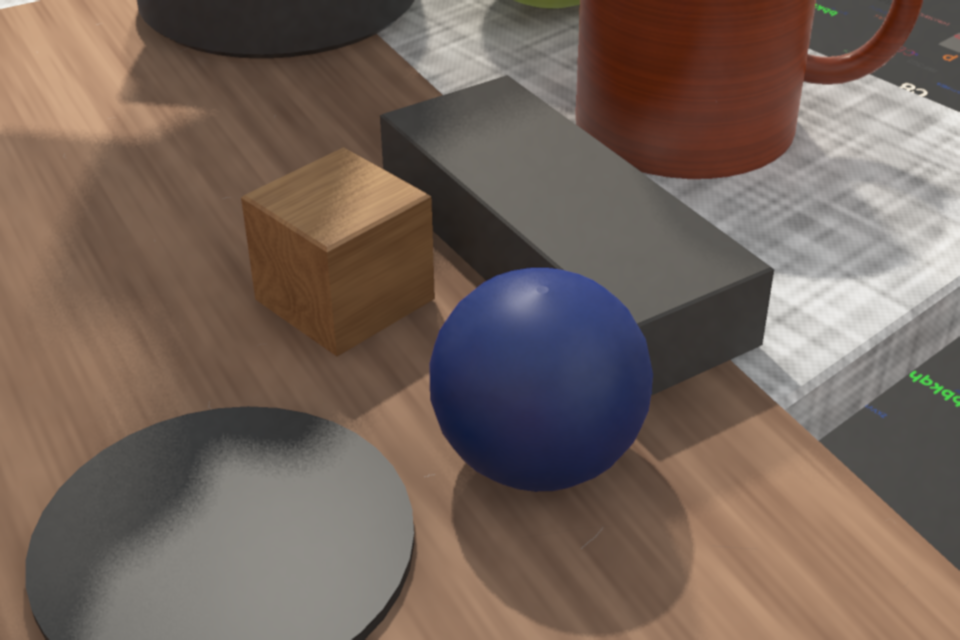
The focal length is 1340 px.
Q: depth of the ball near 540,379
(Unit: millimetres) Format: JSON
A: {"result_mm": 314}
Q: Can you tell how far the block near 578,220 is from the camera, in millimetres? Format: JSON
A: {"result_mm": 397}
Q: How distant is the coaster near 224,534 from the cube near 340,249, in millimetres? Format: JSON
A: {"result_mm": 86}
Q: In terms of distance from the camera, does point 182,59 exceed the coaster near 224,534? Format: JSON
A: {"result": true}
Q: Depth comparison between point 283,509 and point 918,359: which is farther? Format: JSON
A: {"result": "point 918,359"}
Q: The cube near 340,249 and point 761,133: which one is nearer to the camera? Format: JSON
A: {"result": "cube near 340,249"}
Q: What's the depth of point 307,182 in this frame, in millimetres? Format: JSON
A: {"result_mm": 396}
